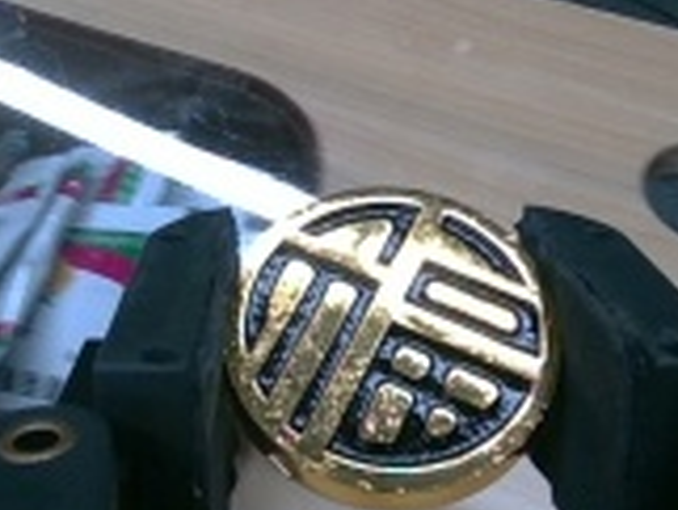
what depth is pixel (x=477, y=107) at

36.1 centimeters

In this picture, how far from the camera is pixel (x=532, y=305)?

9.1 centimeters

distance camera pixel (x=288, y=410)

8.7 centimeters

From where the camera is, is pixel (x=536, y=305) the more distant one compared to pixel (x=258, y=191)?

No

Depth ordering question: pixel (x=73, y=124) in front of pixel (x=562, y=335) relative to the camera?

No

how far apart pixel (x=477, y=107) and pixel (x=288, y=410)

28.9 centimeters

